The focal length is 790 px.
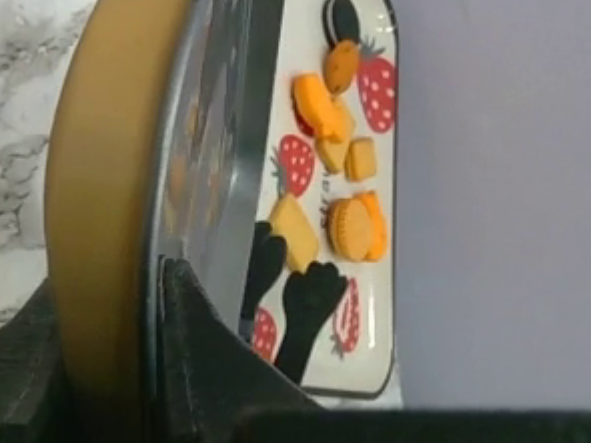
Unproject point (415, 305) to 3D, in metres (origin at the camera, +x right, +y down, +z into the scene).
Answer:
(0.107, 0.076, 0.752)

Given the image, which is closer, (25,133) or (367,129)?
(25,133)

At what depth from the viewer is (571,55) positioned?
67.5cm

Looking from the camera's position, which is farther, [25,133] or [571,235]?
[571,235]

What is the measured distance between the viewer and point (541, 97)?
27.09 inches

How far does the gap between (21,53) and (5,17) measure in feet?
0.060

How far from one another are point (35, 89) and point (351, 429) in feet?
1.171

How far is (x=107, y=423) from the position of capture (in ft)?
0.315

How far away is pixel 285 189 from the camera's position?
56.0 cm

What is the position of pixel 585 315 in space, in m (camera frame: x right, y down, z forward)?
(0.231, 0.075, 0.685)

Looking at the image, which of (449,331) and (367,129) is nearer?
(367,129)

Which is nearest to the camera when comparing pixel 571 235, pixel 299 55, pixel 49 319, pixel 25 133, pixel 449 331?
pixel 49 319

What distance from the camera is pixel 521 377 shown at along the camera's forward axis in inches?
28.07

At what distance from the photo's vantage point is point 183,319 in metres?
0.106

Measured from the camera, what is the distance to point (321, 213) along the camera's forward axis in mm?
606

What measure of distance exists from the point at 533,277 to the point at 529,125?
0.420 ft

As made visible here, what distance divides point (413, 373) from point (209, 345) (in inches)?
26.83

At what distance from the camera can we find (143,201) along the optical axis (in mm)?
83

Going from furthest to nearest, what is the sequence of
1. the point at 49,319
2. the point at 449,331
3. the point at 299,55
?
the point at 449,331
the point at 299,55
the point at 49,319

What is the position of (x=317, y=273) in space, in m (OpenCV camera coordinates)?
(0.012, 0.032, 0.506)

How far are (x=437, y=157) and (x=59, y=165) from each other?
2.203ft

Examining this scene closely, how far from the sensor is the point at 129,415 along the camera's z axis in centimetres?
9.6

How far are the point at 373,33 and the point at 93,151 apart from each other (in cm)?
64.3
